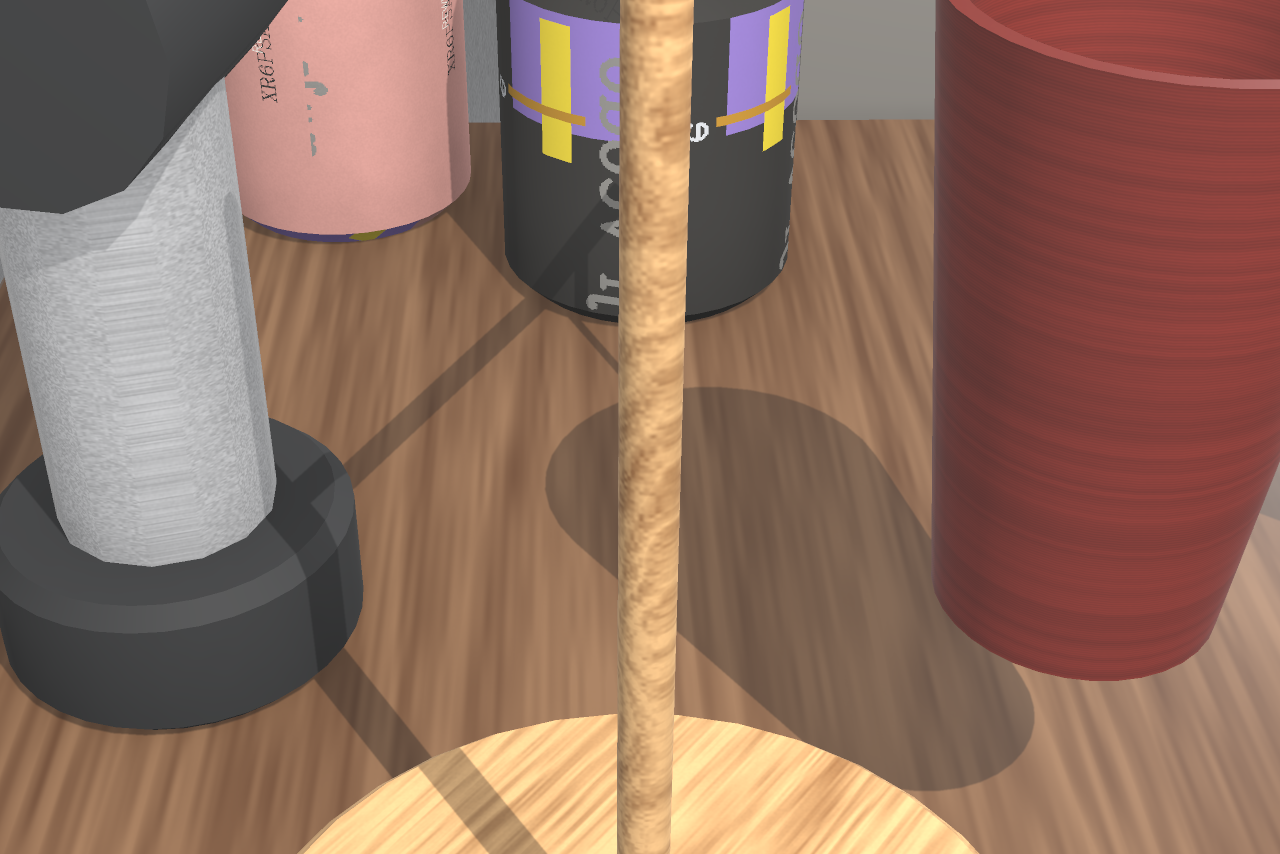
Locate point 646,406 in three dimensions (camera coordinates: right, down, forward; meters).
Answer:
(0.001, -0.003, 0.239)

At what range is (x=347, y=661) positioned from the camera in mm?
409

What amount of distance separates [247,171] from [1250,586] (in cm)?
32.0

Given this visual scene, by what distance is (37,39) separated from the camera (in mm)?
303

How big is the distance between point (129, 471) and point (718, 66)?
0.201m

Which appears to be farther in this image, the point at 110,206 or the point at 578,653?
the point at 578,653

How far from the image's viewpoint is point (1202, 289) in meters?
0.257

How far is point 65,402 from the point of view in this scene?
361 millimetres

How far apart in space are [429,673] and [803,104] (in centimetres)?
216.5

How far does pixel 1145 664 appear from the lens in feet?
1.013

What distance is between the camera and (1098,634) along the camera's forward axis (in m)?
0.303

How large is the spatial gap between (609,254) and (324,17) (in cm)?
10.9

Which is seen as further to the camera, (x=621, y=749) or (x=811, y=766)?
(x=811, y=766)

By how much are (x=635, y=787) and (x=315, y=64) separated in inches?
12.37

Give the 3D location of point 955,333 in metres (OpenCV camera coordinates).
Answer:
(0.050, -0.015, 0.288)

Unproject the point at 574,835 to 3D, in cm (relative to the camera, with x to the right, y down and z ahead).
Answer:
(-1.3, 7.9, 34.8)

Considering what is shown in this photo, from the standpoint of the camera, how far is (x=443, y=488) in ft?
1.523

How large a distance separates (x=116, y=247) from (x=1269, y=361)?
0.206 meters

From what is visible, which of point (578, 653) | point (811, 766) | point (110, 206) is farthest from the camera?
point (578, 653)

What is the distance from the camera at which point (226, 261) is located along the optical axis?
358mm

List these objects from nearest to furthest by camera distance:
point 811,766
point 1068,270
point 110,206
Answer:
1. point 1068,270
2. point 110,206
3. point 811,766

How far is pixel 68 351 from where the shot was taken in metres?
0.353

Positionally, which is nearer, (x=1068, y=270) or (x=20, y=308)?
(x=1068, y=270)
